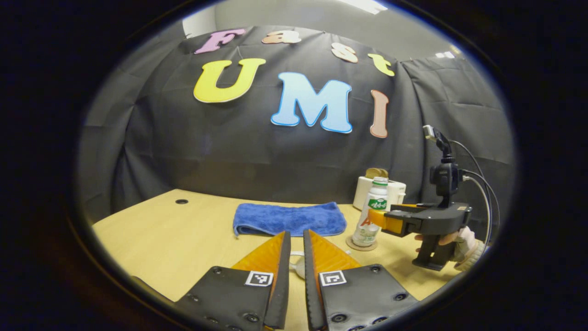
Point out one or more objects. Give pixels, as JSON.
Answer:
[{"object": "teapot", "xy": [297, 266]}]

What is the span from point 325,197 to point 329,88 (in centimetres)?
69.8

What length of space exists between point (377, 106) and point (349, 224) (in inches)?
31.66

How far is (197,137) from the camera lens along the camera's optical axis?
62.0 cm

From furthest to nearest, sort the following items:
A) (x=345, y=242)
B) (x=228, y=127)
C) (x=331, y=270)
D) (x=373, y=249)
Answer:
(x=228, y=127), (x=345, y=242), (x=373, y=249), (x=331, y=270)

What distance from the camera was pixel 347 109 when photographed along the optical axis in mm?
739

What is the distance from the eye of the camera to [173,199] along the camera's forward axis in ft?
1.656

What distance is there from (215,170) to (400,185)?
866 mm

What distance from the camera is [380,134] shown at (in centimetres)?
80.1

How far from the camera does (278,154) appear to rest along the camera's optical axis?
28.27 inches

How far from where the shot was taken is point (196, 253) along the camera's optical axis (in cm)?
22.1

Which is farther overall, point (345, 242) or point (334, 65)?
point (334, 65)

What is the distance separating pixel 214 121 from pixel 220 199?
44.6cm

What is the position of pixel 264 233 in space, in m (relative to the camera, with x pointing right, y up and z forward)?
(-0.099, -0.221, 0.400)

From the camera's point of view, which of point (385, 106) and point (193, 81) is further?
point (385, 106)

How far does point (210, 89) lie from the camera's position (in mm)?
566

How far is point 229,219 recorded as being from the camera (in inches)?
17.80

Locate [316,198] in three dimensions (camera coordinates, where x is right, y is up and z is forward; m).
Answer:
(0.105, -0.181, 0.789)
